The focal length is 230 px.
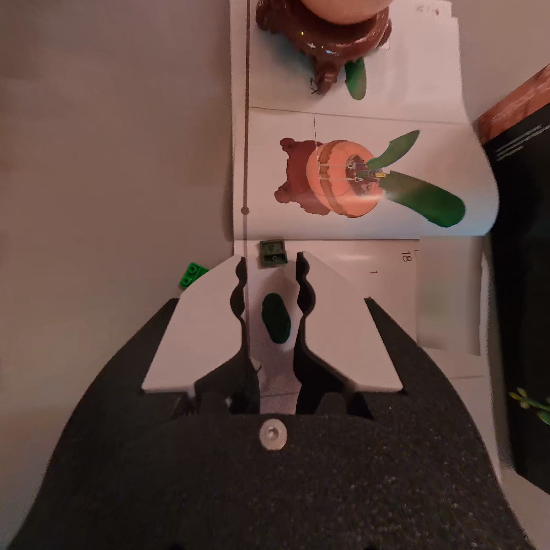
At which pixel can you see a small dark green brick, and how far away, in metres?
(273, 253), 0.146 metres

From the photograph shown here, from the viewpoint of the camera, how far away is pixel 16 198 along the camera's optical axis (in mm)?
136

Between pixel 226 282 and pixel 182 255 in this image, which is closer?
pixel 226 282

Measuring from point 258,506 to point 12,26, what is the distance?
273 mm

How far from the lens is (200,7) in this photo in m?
0.16

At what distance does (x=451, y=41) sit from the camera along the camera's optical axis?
185 millimetres

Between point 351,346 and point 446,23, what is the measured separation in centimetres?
27.6

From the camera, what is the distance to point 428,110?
175mm

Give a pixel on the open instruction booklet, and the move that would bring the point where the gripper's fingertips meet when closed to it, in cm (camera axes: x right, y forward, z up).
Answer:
[327,226], offset (3.5, 0.5, 2.1)

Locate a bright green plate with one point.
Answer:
[192,275]

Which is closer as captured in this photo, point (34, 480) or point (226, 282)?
point (226, 282)

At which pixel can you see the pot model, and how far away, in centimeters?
(324,38), 14.0 centimeters

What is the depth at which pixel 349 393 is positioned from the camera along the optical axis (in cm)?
6.2

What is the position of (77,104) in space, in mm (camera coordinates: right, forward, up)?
(-124, 145, 107)

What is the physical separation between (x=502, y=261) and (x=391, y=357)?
16.3cm

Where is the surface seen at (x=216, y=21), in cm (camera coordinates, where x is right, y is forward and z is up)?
(-4.1, 16.1, 17.8)

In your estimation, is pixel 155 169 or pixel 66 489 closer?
pixel 66 489

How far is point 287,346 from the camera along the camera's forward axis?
0.482ft

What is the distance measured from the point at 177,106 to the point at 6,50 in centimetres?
10.4

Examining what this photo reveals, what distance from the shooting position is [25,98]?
0.463ft

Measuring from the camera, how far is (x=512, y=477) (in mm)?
159
